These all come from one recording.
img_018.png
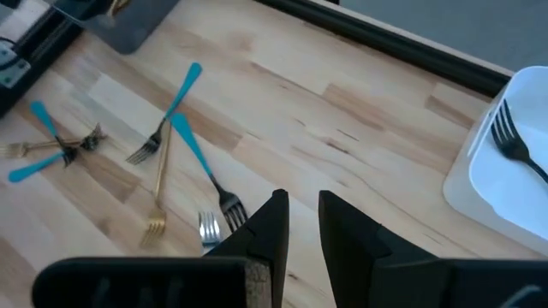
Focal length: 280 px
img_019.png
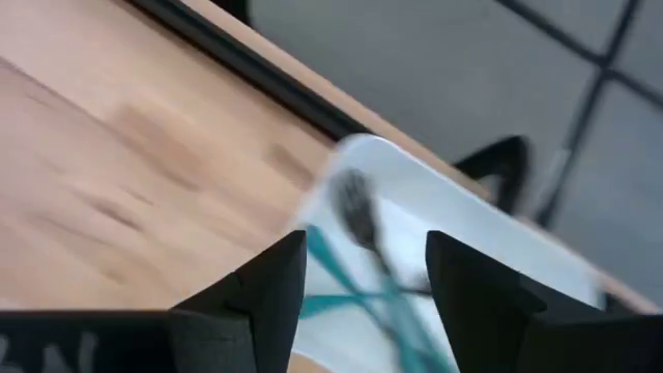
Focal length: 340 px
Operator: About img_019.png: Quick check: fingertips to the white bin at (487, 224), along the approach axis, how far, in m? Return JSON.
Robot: {"estimate_m": 0.114}
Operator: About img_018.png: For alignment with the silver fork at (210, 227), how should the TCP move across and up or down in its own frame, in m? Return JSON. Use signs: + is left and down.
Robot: {"left_m": 0.094, "down_m": 0.144}
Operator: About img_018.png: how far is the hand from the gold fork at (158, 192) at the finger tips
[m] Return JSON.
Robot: {"estimate_m": 0.306}
